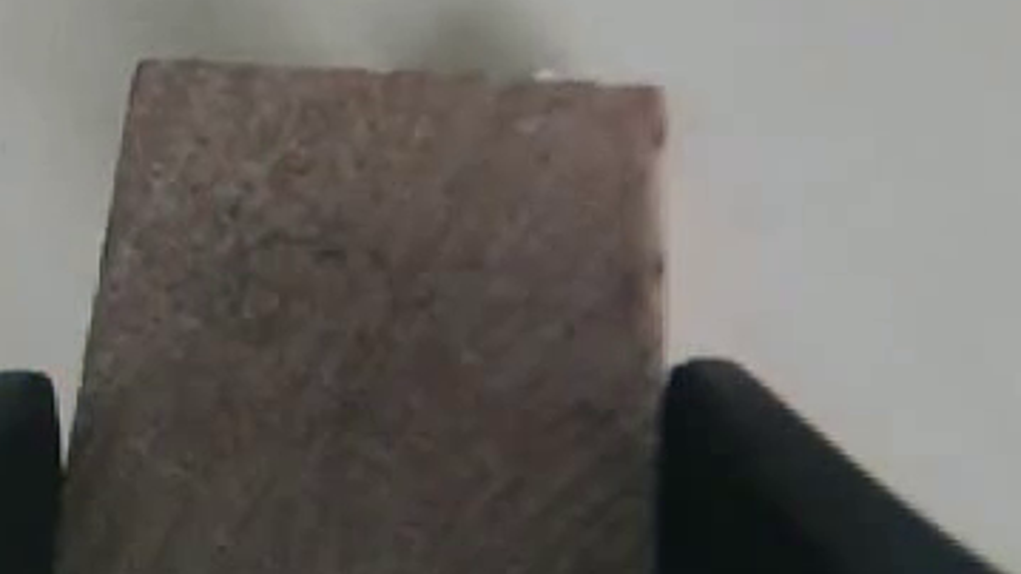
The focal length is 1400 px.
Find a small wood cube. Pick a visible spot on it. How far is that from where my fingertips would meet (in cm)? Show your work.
Where the fingertips would meet: at (361, 477), depth ≈ 12.0 cm
Small wood cube: at (362, 436), depth ≈ 10.6 cm
Forward = object depth - fingertip depth = 10.6 - 12.0 = -1.4 cm
Right of the fingertips ≈ 0.0 cm
Down from the fingertips ≈ -0.7 cm
Total distance = sqrt(forward^2 + right^2 + down^2) = sqrt((-1.4)^2 + 0.0^2 + (-0.7)^2) = 1.6 cm
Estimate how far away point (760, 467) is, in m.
0.096
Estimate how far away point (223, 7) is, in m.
0.505
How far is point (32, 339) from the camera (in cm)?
46.3
